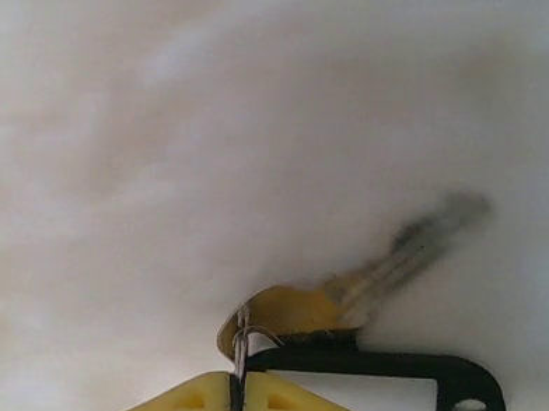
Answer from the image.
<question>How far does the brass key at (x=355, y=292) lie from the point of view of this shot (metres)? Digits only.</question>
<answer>0.102</answer>
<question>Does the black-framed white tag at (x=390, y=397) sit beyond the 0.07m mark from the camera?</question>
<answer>Yes</answer>
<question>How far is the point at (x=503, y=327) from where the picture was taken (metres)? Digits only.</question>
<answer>0.097</answer>
